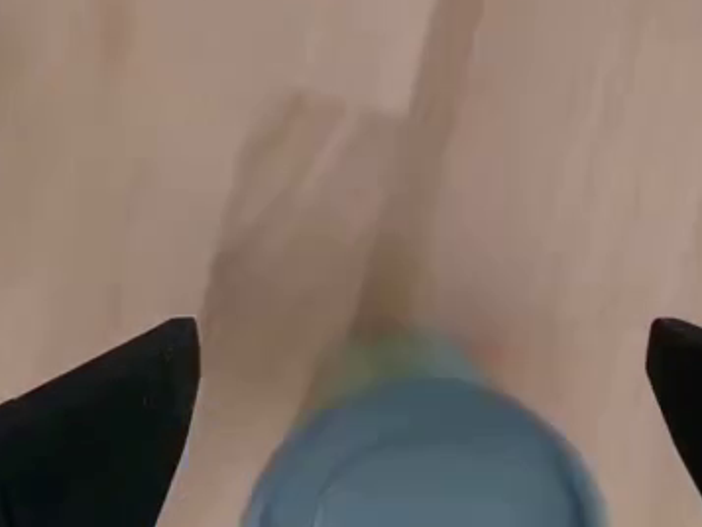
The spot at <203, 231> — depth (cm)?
19.6
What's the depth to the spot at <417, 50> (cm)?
19.4
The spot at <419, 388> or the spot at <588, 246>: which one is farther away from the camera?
spot at <588, 246>
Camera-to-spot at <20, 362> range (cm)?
19.8
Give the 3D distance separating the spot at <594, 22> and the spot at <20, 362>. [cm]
20.5
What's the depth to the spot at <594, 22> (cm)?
19.3
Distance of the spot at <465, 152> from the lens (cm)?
19.4
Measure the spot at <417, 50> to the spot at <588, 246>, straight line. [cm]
8.0
